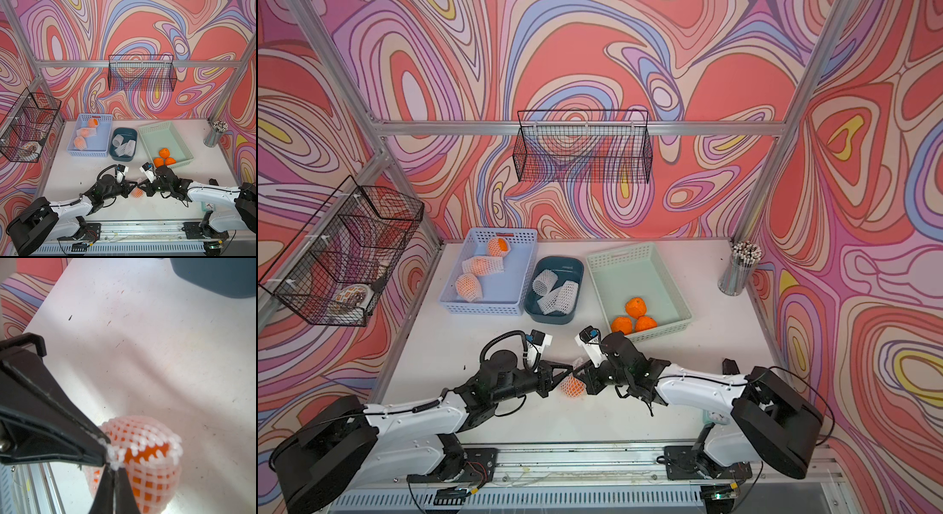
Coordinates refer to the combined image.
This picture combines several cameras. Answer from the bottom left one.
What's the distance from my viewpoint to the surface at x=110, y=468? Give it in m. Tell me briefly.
That's 0.083 meters.
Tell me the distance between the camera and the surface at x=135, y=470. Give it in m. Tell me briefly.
About 0.091 meters.
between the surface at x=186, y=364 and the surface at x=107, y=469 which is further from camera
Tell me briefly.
Looks like the surface at x=186, y=364.
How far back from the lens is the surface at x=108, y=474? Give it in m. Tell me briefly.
Roughly 0.079 meters.
